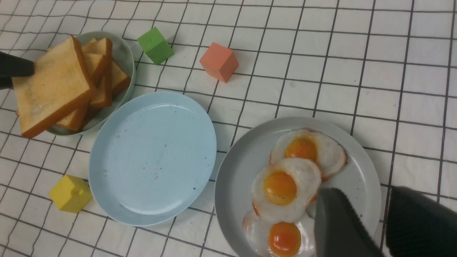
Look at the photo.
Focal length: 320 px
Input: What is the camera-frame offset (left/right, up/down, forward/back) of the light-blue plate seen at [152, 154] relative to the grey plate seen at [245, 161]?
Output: Left: 12.9 centimetres; up: 0.6 centimetres; forward: 4.2 centimetres
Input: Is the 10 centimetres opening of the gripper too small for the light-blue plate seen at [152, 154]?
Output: Yes
